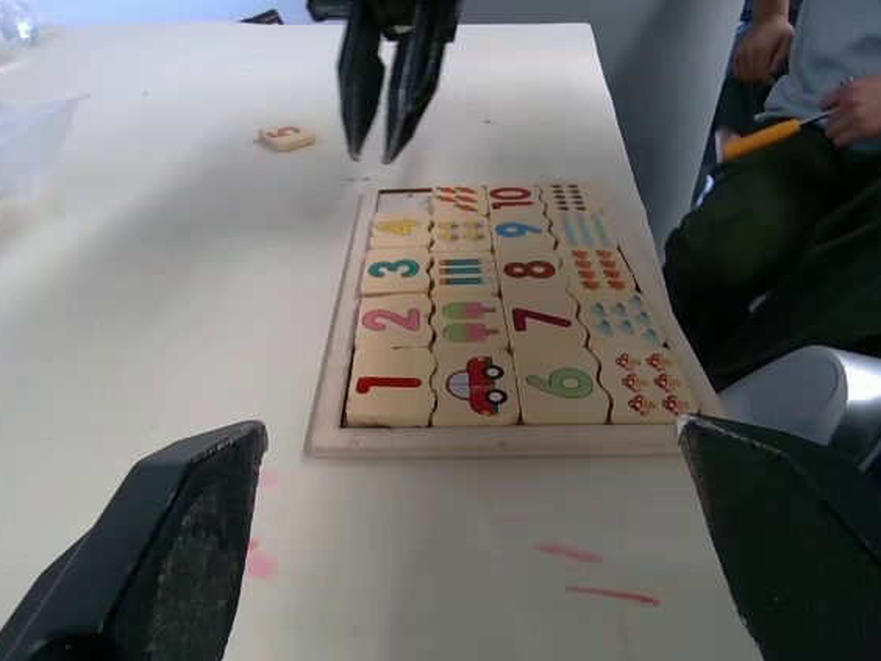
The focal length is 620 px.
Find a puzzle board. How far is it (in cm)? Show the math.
Location: (503, 324)
Edges: (333, 321), (674, 317)
Apparent span = sqrt((674 - 333)**2 + (321 - 317)**2) = 341 px
Physical span ~ 13.0 cm
Distance = focal length * physical span / apparent span = 620 * 13.0 / 341 = 23.6 cm
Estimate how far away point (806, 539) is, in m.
0.070
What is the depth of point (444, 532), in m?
0.166
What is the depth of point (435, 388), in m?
0.204
